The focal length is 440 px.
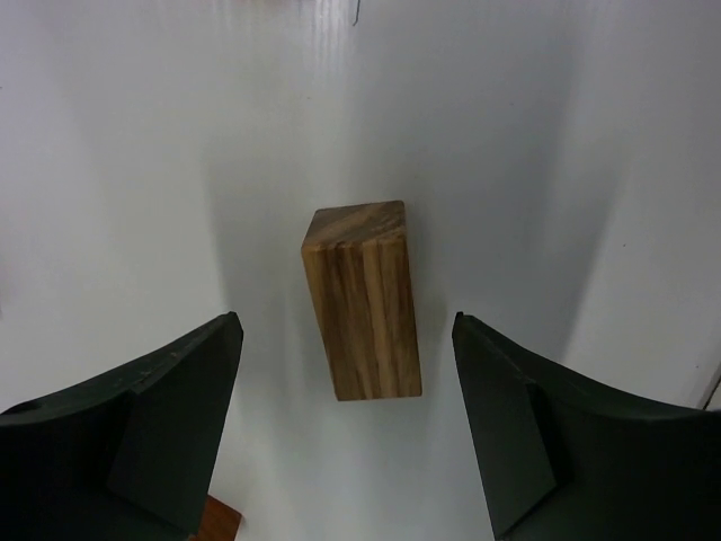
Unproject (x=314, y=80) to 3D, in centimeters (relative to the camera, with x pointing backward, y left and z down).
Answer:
(-12.4, 1.4, -5.4)

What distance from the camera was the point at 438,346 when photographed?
0.554 ft

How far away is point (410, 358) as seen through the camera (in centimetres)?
13.5

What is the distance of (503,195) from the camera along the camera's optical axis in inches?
5.42

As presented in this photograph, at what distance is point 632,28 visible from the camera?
11.3 centimetres

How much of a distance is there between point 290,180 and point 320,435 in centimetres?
11.8

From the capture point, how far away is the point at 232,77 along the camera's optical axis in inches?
4.93

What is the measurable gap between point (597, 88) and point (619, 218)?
0.04 m

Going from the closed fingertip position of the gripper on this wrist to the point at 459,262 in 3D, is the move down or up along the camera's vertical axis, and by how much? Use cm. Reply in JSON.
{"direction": "up", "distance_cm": 2.2}

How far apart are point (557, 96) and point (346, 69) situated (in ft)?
0.20

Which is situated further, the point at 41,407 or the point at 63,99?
the point at 63,99

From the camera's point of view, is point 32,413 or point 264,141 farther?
point 264,141

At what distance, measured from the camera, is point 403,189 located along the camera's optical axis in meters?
0.14

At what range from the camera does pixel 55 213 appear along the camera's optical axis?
150 mm

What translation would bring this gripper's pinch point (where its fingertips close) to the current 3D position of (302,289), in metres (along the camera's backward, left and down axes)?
(-0.010, 0.016, -0.012)

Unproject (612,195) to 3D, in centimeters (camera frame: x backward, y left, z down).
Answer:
(-13.5, -7.7, -2.3)

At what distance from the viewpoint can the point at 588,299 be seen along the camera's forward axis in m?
0.15

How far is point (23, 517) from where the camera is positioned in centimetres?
6.0

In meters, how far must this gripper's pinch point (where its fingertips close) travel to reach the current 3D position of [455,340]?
0.04

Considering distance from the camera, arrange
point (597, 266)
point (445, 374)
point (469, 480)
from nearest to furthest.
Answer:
point (597, 266)
point (445, 374)
point (469, 480)

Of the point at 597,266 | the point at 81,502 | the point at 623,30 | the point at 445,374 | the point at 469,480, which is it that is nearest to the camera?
the point at 81,502

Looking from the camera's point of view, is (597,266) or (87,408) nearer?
(87,408)

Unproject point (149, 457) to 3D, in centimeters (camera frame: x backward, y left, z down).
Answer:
(-8.8, 4.3, 3.7)

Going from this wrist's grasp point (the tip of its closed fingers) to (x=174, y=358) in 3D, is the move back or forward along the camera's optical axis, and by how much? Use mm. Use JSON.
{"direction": "back", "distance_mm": 46}

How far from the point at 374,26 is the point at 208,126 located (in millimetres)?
56

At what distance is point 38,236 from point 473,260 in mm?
153

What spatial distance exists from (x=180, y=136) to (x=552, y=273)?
12.8 cm
